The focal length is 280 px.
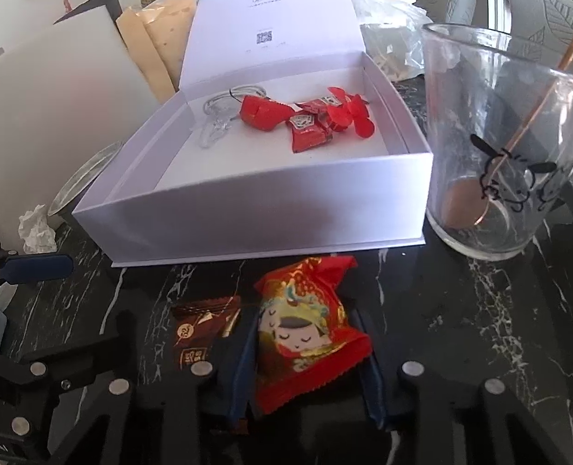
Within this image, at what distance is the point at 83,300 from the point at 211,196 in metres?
0.153

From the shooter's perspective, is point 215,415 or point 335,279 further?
point 335,279

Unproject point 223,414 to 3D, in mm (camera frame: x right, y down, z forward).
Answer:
(-18, 48, 63)

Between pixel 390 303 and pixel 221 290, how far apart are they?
9.4 centimetres

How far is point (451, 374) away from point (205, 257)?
0.153 meters

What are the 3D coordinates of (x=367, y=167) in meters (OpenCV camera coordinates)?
(0.034, -0.028, 0.116)

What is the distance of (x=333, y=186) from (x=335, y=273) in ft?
0.127

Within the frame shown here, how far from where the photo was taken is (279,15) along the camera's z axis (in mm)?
279

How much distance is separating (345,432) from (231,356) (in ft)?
0.197

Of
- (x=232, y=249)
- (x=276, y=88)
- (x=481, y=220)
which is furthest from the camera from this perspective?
(x=276, y=88)

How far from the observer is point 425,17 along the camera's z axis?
257 millimetres

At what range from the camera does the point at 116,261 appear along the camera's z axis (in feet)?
0.631

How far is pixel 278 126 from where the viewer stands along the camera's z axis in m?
0.272

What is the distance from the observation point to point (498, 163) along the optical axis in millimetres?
82

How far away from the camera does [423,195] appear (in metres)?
0.124

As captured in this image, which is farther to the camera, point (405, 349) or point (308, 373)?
point (405, 349)

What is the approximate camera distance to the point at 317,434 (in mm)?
96

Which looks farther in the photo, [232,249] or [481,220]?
[232,249]

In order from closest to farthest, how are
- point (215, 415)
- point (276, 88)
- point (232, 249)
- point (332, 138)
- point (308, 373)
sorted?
point (215, 415)
point (308, 373)
point (232, 249)
point (332, 138)
point (276, 88)

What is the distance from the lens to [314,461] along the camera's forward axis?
0.289 ft

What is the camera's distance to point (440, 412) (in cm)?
5.2

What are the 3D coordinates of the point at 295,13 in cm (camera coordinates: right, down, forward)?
(0.6, -27.2, 27.5)

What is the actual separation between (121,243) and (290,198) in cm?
12.6
